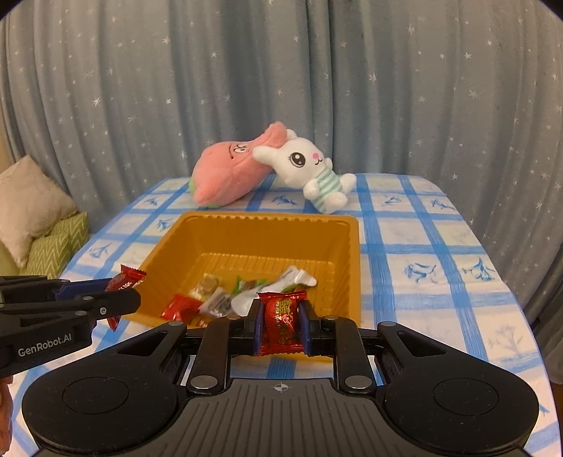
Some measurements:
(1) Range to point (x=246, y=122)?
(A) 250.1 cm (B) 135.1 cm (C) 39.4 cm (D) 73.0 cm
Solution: (D)
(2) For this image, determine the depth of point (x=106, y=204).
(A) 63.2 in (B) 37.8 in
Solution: (B)
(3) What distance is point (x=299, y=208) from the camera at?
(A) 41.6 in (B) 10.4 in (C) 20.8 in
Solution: (C)
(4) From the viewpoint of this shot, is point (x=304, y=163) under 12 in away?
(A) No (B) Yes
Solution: (A)
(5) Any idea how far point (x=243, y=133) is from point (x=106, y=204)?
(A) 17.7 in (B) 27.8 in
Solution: (B)
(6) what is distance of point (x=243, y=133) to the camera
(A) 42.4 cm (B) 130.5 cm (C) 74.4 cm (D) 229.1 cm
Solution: (C)
